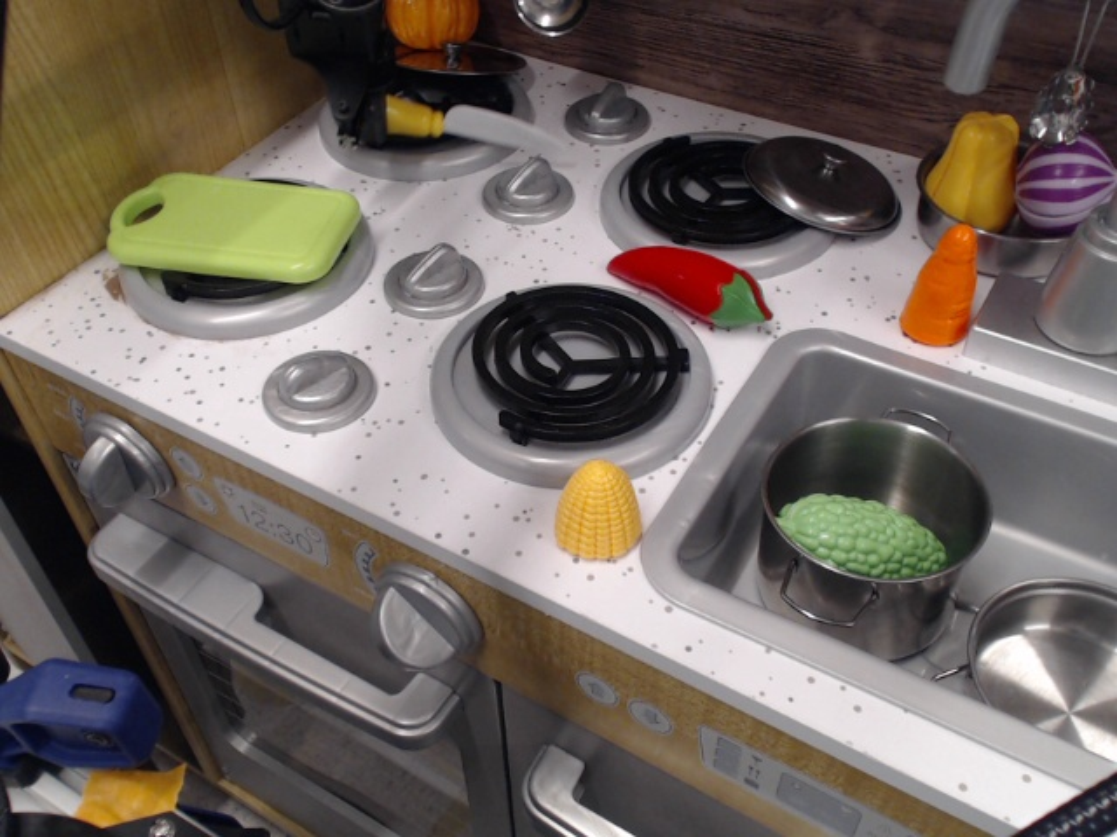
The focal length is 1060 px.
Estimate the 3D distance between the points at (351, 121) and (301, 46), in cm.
4.6
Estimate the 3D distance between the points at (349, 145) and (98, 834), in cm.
41.8
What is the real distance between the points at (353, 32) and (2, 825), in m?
0.427
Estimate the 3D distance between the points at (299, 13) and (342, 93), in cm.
4.5
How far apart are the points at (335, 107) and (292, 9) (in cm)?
5.2
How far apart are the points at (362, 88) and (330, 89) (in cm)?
1.7
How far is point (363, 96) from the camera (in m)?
0.592
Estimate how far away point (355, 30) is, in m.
0.559
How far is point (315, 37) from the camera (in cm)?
56.7
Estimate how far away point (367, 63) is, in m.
0.581
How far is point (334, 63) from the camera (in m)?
0.582
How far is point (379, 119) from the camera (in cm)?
60.5
